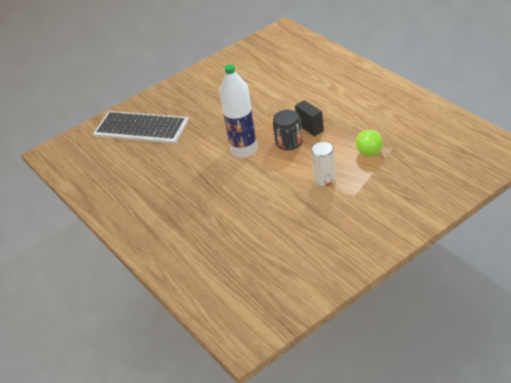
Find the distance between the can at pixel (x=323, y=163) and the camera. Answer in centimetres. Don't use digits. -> Two hundred thirty centimetres
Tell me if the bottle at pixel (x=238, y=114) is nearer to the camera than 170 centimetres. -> No
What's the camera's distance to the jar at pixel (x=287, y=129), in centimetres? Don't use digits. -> Two hundred forty-five centimetres
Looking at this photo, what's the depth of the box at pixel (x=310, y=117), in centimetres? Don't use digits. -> Two hundred fifty-one centimetres
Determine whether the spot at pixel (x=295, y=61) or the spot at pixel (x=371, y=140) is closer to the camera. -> The spot at pixel (x=371, y=140)
